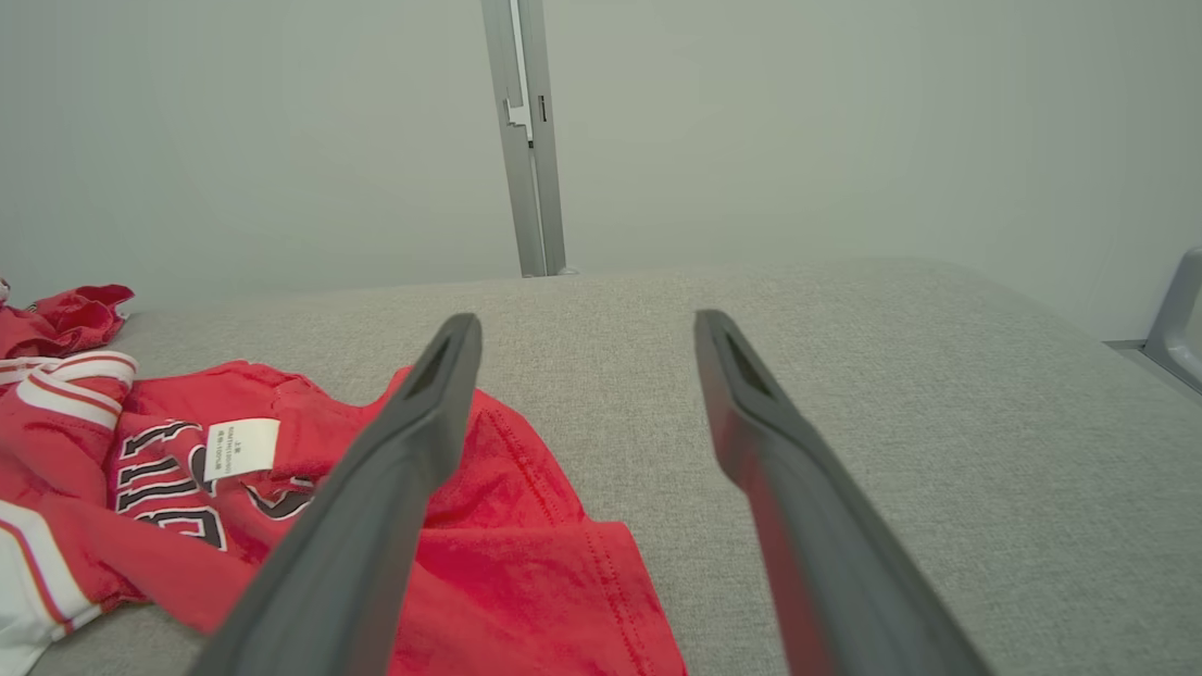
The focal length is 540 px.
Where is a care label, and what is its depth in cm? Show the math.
Pixel: (242, 440)
Edges: (207, 453), (276, 441)
Size in the image = √((276 − 207)² + (453 − 441)²) = 70 px
Real size ≈ 3.1 cm
Depth = focal length × real size ÷ size in the image = 540 × 3.1 ÷ 70 = 23.9 cm
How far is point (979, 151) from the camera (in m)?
0.683
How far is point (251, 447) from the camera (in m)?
0.240
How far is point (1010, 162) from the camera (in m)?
0.688
